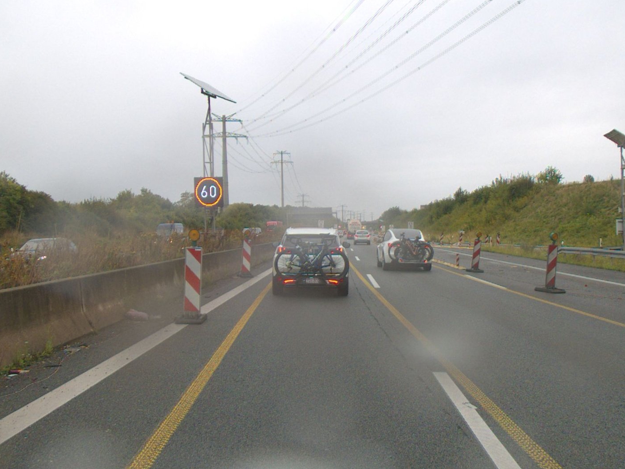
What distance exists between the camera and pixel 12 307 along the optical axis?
26.4ft

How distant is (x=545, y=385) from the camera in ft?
23.3

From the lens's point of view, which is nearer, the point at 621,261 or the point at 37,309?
the point at 37,309

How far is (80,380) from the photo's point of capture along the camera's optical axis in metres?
7.18

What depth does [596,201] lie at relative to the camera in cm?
7057

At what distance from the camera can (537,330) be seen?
36.8ft

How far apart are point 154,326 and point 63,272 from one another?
169 cm

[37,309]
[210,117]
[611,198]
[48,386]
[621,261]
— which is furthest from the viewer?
[611,198]

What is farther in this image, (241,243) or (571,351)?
(241,243)

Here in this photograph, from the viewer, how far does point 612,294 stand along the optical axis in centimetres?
1768

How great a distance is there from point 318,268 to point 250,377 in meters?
8.44

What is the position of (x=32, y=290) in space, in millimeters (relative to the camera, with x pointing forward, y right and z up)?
(8662, -3366, -640)

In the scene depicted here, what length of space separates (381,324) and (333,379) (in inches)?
179

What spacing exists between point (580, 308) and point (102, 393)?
10.8 meters

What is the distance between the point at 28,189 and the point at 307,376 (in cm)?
7149

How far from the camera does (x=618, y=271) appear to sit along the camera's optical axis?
27875mm

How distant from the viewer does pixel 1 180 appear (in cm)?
7082

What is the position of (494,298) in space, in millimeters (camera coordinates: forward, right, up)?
(16541, 4212, -1412)

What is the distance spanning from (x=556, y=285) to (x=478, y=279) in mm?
2849

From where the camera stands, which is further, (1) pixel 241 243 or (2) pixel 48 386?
(1) pixel 241 243

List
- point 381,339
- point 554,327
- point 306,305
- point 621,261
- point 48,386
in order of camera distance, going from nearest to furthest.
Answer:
point 48,386 → point 381,339 → point 554,327 → point 306,305 → point 621,261

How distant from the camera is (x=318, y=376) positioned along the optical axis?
24.9ft

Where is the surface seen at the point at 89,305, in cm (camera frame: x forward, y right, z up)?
(1053, -325, -98)
